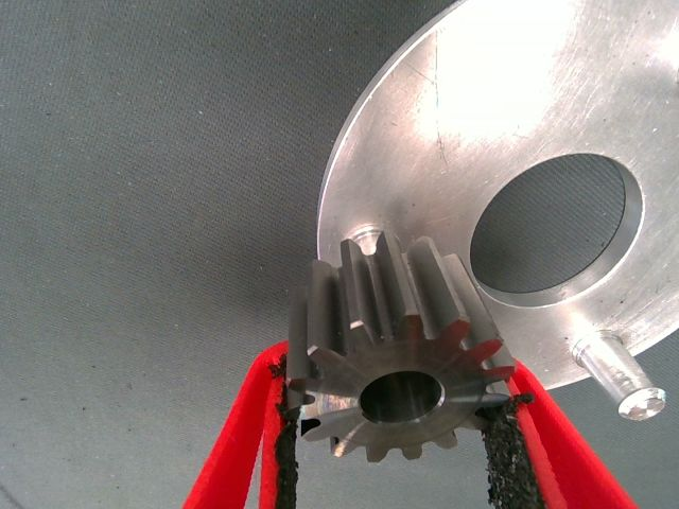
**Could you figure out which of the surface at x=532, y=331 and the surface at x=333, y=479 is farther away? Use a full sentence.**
Measured from the camera, the farther of the surface at x=532, y=331 and the surface at x=333, y=479 is the surface at x=333, y=479.

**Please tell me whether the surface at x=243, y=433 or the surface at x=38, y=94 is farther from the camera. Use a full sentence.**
When the surface at x=243, y=433 and the surface at x=38, y=94 are compared by camera distance, the farther is the surface at x=38, y=94.

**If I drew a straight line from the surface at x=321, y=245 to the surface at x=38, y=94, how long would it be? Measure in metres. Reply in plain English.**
Straight-line distance, the surface at x=321, y=245 to the surface at x=38, y=94: 0.076 m.

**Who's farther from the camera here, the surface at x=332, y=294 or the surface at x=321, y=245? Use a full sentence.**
In terms of distance to the camera, between the surface at x=332, y=294 and the surface at x=321, y=245 the larger belongs to the surface at x=321, y=245.

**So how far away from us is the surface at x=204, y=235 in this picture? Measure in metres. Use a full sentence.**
The camera sees the surface at x=204, y=235 at a depth of 0.116 m.

